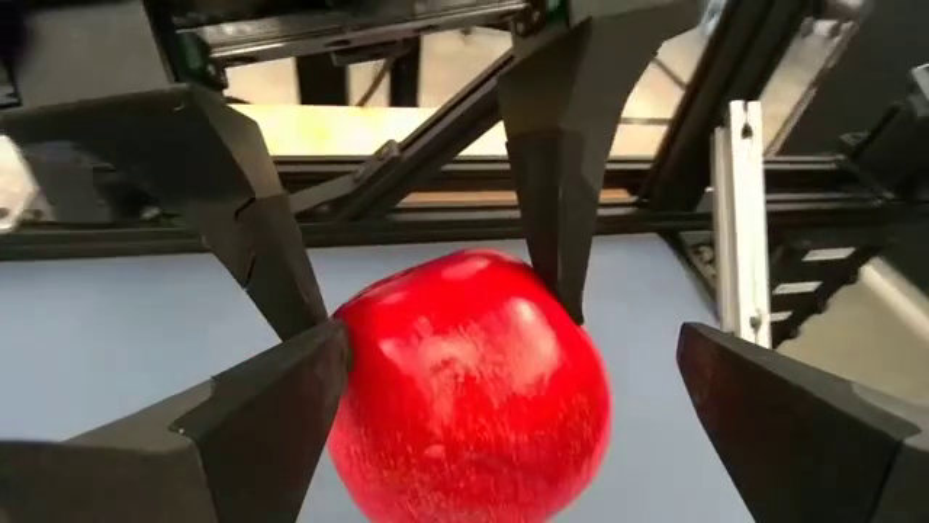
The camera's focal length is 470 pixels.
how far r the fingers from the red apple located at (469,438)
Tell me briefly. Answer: I'd put it at 2.4 centimeters.
